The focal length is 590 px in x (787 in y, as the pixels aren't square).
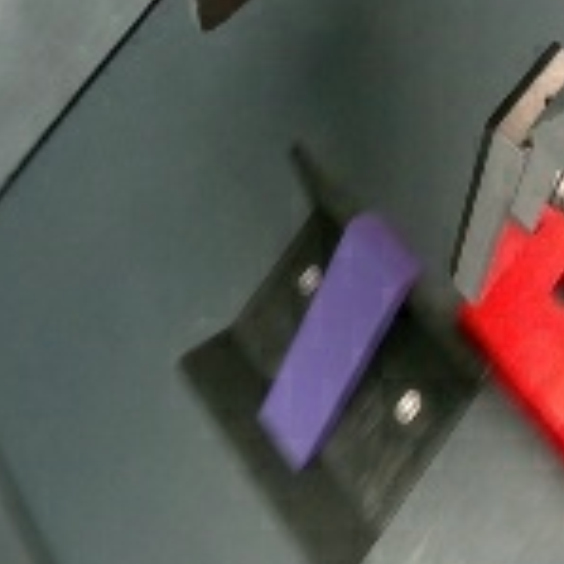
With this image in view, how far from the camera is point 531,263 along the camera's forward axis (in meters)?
0.271

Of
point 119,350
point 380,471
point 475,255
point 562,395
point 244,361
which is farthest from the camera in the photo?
point 119,350

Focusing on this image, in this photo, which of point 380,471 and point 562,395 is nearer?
point 562,395

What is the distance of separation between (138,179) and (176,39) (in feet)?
0.256

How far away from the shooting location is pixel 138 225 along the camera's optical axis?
1.257 feet

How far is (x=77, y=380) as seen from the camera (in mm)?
375

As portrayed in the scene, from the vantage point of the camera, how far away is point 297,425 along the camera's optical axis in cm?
30.2

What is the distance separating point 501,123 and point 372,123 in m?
0.256

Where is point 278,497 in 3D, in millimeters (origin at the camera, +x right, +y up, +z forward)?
(-1, -79, 297)

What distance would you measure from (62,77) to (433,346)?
28.0 centimetres

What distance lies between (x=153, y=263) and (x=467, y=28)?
0.224 m

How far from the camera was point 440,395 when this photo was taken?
311mm

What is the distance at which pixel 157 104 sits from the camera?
15.56 inches

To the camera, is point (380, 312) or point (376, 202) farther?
point (376, 202)

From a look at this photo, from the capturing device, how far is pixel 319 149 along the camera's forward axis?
0.361m

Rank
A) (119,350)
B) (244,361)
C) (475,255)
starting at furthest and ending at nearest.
(119,350) → (244,361) → (475,255)

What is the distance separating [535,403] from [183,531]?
19.7 centimetres

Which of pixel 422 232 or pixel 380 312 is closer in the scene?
pixel 380 312

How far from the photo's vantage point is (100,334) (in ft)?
1.235

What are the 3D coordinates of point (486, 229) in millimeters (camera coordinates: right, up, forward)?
(41, 8, 117)

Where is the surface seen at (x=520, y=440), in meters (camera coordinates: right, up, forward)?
(0.124, -0.062, 0.305)

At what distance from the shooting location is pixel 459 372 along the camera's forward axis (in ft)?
0.899

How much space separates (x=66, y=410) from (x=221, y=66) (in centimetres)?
19.1
